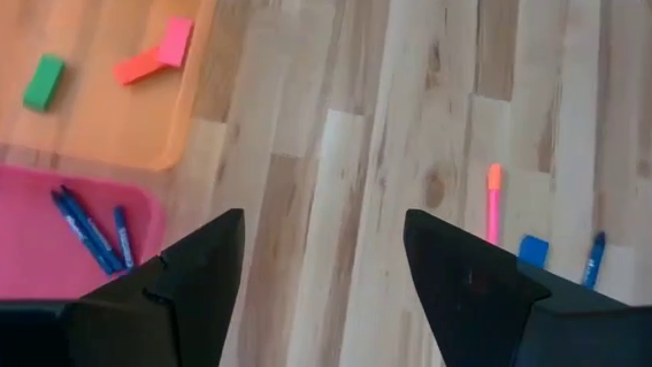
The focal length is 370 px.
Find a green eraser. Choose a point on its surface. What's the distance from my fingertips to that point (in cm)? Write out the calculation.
Where the fingertips would meet: at (332, 228), depth: about 11.0 cm
Green eraser: at (40, 89), depth: about 31.4 cm
Forward = object depth - fingertip depth = 31.4 - 11.0 = 20.4 cm
Right of the fingertips: about -22.9 cm
Down from the fingertips: about -8.2 cm
Total distance = sqrt(forward^2 + right^2 + down^2) = sqrt(20.4^2 + (-22.9)^2 + (-8.2)^2) = 31.7 cm
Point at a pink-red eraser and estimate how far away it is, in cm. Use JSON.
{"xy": [174, 45], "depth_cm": 32.6}
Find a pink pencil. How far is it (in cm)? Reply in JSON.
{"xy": [496, 169], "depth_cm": 34.2}
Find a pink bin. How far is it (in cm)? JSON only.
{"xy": [8, 253], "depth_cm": 30.2}
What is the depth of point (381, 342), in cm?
31.7
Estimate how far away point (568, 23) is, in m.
0.37
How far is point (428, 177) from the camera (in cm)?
34.0
